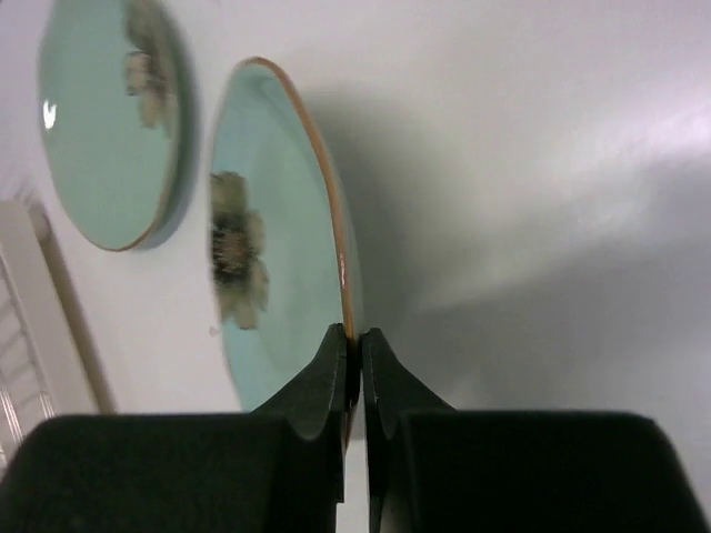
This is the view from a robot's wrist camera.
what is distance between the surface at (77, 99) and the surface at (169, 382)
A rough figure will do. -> about 25 cm
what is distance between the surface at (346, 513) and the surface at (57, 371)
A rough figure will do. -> about 31 cm
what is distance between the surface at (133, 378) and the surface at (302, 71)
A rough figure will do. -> about 32 cm
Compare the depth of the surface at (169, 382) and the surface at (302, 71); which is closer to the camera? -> the surface at (302, 71)
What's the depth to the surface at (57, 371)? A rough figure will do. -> about 40 cm
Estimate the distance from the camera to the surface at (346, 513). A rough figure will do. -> about 26 cm
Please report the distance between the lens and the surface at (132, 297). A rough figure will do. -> about 37 cm
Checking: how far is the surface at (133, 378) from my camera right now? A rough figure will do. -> about 40 cm
